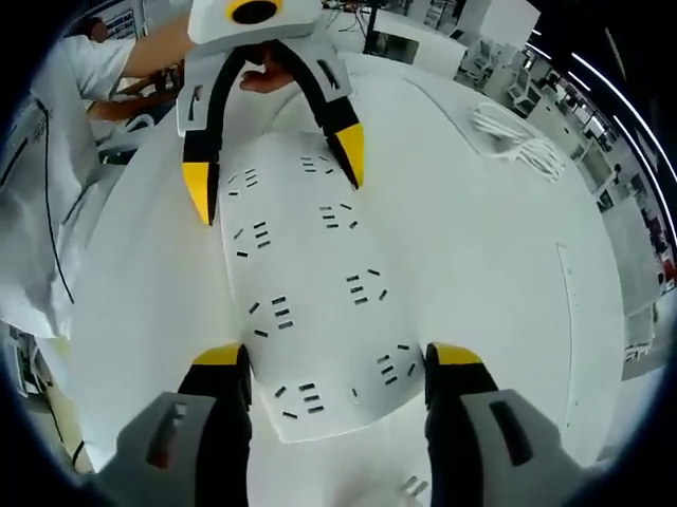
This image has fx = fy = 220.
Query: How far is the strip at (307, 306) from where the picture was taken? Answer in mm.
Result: Roughly 108 millimeters.
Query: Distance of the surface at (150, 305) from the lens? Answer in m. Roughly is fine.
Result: Roughly 0.12 meters.
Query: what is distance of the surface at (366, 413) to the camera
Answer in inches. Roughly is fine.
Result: Roughly 3 inches.
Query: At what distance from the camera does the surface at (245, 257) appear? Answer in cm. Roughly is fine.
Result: Roughly 12 centimeters.
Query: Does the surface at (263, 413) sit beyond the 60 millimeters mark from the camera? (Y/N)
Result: Y.
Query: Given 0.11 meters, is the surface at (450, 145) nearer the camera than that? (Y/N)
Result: N.
